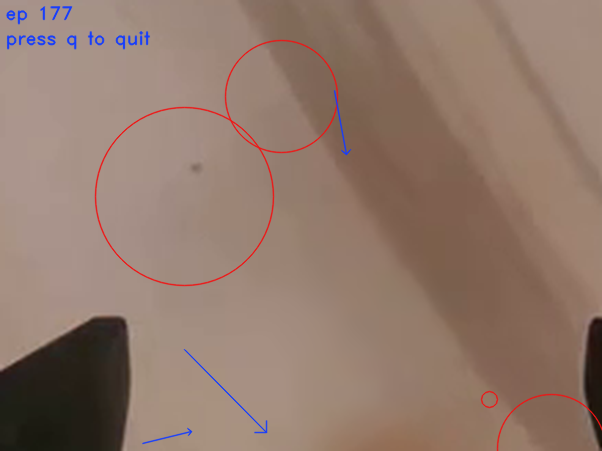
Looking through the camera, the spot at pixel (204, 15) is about 22 centimeters away.
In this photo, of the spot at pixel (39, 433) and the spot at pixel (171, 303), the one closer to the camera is the spot at pixel (39, 433).
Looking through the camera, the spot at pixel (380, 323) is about 23 centimeters away.
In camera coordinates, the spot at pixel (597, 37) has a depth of 22 centimeters.
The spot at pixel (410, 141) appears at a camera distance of 22 centimeters.
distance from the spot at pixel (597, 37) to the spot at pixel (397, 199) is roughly 6 centimeters
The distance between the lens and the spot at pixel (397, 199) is 22 centimeters.
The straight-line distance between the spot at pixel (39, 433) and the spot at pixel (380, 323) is 15 centimeters.
